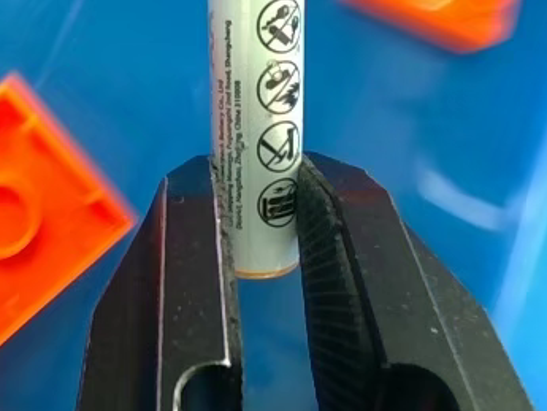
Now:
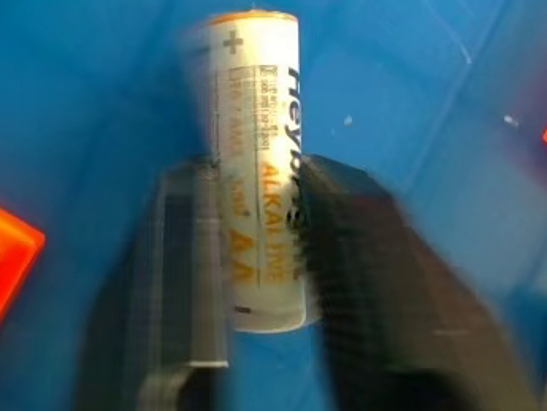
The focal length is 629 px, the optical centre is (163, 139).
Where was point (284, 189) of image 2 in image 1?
moved
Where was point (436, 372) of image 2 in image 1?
on the gripper
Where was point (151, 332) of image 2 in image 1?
on the gripper
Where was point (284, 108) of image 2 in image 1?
moved
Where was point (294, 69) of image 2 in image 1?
moved
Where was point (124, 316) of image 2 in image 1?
on the gripper
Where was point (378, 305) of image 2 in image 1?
on the gripper
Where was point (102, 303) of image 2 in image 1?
on the gripper
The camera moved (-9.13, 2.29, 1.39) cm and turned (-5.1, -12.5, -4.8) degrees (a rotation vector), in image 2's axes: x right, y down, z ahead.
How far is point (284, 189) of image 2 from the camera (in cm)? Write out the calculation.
In image 1: it moved, so can't triangulate
Depth ≈ 9.4 cm
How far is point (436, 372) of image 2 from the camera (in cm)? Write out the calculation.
In image 1: it moves with the camera, so can't triangulate
Depth ≈ 5.9 cm
